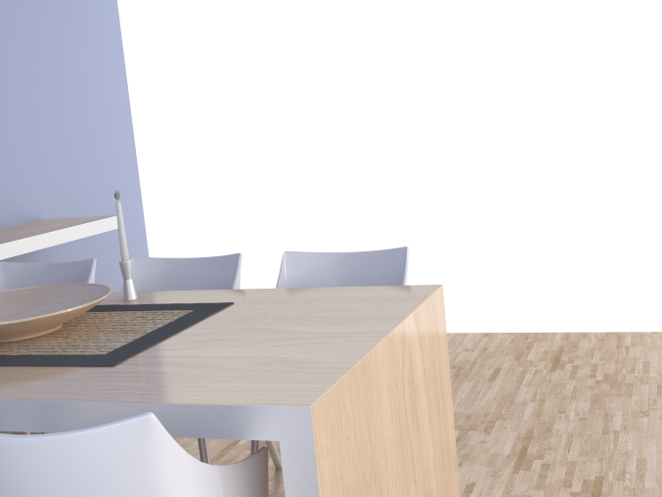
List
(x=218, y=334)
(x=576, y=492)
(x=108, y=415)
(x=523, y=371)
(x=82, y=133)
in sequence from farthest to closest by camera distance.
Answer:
1. (x=82, y=133)
2. (x=523, y=371)
3. (x=576, y=492)
4. (x=218, y=334)
5. (x=108, y=415)

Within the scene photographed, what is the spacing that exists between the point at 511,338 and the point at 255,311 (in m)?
2.38

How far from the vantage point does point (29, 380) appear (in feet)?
6.41

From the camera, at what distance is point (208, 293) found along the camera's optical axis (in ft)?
8.89

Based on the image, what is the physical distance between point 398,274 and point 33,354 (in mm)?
1136

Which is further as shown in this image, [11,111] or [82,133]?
[82,133]

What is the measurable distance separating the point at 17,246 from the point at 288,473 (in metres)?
2.35

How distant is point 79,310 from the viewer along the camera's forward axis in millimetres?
2307

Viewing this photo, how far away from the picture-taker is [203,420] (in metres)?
1.66

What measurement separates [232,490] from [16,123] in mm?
3141

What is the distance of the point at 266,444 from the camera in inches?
122

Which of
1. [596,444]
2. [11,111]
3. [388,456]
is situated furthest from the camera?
[11,111]

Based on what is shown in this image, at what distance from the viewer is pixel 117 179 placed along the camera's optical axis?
16.5 feet

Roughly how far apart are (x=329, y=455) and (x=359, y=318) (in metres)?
0.59

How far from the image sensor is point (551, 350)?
13.7ft

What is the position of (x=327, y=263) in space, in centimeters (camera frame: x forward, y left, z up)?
(292, 1, -5)

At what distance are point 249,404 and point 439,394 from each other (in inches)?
36.1

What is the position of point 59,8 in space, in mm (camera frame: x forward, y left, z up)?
(4578, 1415, 1254)

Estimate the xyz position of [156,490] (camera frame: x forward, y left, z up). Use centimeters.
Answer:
(145, 28, -39)

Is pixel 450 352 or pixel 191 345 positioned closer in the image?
pixel 191 345

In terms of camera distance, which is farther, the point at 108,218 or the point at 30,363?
the point at 108,218

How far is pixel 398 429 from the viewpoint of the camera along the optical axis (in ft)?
6.74

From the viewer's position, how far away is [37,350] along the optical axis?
86.8 inches
